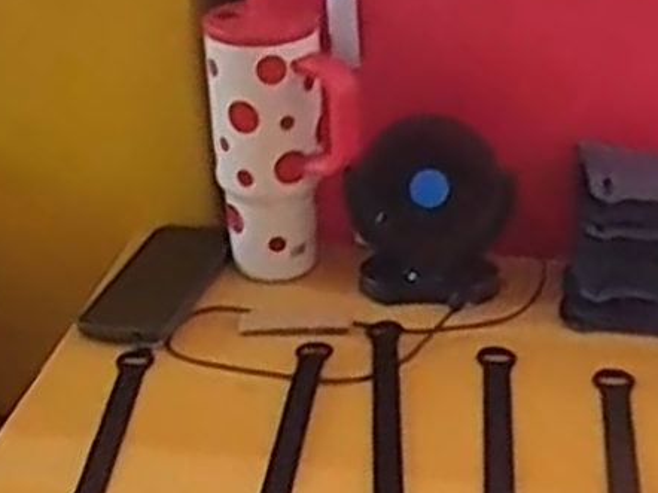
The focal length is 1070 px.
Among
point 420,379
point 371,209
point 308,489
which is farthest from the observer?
point 371,209

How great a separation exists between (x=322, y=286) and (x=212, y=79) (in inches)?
7.57

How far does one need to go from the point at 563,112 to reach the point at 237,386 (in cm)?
33.9

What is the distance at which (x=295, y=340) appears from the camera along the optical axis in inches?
31.81

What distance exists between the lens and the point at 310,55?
0.803 metres

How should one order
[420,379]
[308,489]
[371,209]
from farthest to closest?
1. [371,209]
2. [420,379]
3. [308,489]

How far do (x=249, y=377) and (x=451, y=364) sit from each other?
5.76 inches

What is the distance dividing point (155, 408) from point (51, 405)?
0.076 metres

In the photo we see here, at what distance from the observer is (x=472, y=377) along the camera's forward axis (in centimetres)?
76.7

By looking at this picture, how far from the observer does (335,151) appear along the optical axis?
815mm

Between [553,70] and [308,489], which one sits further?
[553,70]

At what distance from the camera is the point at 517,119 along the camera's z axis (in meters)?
0.872

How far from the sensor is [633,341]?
796mm

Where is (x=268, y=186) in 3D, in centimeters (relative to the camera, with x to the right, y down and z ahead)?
(-4.8, -4.7, 84.7)

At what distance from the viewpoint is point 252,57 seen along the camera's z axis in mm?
809

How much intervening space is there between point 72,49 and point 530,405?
737 mm

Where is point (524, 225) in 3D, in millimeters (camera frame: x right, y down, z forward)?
(164, -18, 902)

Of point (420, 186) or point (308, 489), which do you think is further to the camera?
point (420, 186)

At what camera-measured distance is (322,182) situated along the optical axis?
0.845m

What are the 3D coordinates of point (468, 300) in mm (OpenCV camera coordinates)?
(109, 42, 850)

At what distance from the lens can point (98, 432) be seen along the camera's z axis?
0.730 metres

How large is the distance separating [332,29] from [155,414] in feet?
1.049

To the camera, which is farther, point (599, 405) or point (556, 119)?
point (556, 119)
